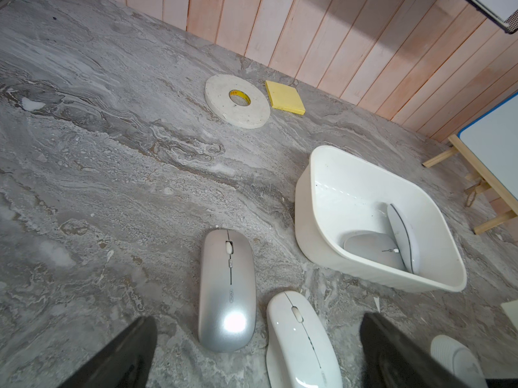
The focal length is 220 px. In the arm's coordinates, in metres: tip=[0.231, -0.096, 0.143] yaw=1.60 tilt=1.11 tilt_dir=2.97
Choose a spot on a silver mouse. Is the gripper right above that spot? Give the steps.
Silver mouse: at (226, 326)
Where the gripper would land: (209, 340)
Error right in the picture ~ 0.013 m
Error up in the picture ~ 0.009 m
Picture right, in the arm's axes = (cos(yaw), sin(yaw)) = (cos(1.60), sin(1.60)) = (-0.029, 1.000)
Picture up, in the arm's axes = (-sin(yaw), cos(yaw)) = (-1.000, -0.029)
Move = error right * picture right + error up * picture up = 0.013 * (-0.029, 1.000) + 0.009 * (-1.000, -0.029) = (-0.009, 0.013) m
Goal = tip + move = (0.231, -0.096) + (-0.009, 0.013) = (0.222, -0.083) m
Distance to move = sqrt((-0.009)**2 + 0.013**2) = 0.016 m
Lined up (within 0.02 m)? 0.016 < 0.02, so yes
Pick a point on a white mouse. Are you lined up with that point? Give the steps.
White mouse: at (301, 361)
Where the gripper would land: (209, 340)
Error right in the picture ~ 0.079 m
Error up in the picture ~ -0.014 m
Picture right, in the arm's axes = (cos(yaw), sin(yaw)) = (cos(1.60), sin(1.60)) = (-0.029, 1.000)
Picture up, in the arm's axes = (-sin(yaw), cos(yaw)) = (-1.000, -0.029)
Move = error right * picture right + error up * picture up = 0.079 * (-0.029, 1.000) + (-0.014) * (-1.000, -0.029) = (0.012, 0.079) m
Goal = tip + move = (0.231, -0.096) + (0.012, 0.079) = (0.243, -0.017) m
Distance to move = sqrt(0.012**2 + 0.079**2) = 0.080 m
Lined up (within 0.02 m)? 0.080 >= 0.02, so no
